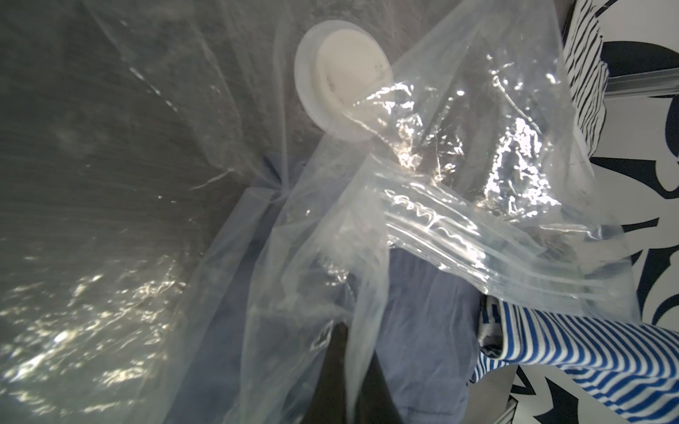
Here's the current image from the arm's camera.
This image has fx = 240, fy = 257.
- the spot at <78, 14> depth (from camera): 9.0 centimeters
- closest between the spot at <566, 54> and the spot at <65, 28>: The spot at <65, 28>
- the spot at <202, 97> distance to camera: 11.6 centimeters
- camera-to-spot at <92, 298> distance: 10.7 centimeters
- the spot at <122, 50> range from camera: 9.8 centimeters
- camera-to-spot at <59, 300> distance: 10.2 centimeters
